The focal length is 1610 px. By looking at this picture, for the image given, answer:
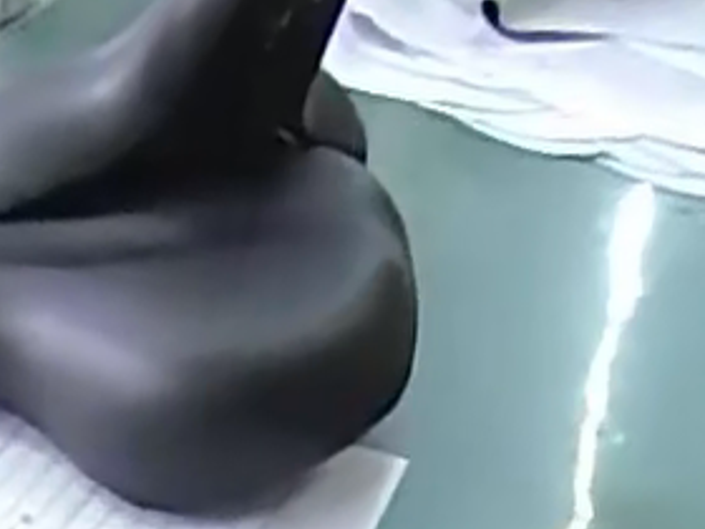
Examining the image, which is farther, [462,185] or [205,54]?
[462,185]

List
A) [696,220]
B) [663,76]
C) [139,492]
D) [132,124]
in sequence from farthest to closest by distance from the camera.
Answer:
[663,76] > [696,220] > [132,124] > [139,492]

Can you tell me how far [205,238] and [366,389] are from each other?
8.6 cm

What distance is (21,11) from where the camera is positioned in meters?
0.996

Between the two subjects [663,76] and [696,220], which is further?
[663,76]

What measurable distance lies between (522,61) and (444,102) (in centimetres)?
6.4

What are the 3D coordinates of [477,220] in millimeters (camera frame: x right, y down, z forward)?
(69, -24, 887)

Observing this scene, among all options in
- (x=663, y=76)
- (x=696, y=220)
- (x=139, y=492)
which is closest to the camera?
(x=139, y=492)

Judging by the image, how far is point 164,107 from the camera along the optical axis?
0.620m

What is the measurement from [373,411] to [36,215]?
15.9cm

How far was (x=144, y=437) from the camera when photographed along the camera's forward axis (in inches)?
21.59

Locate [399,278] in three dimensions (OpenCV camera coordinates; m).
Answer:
(0.017, 0.005, 0.591)

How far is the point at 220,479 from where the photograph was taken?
55.9 cm

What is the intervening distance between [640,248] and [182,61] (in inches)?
14.03

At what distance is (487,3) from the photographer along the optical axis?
0.995 metres

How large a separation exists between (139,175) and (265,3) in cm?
10.9

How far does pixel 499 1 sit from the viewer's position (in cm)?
99.1

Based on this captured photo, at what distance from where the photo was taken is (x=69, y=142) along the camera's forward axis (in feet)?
2.075

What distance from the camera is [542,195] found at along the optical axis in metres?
0.886

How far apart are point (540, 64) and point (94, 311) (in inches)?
18.26

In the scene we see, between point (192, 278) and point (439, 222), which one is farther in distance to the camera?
point (439, 222)

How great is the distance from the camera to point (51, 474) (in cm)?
56.9

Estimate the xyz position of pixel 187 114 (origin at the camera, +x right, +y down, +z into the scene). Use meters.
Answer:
(-0.064, -0.058, 0.623)
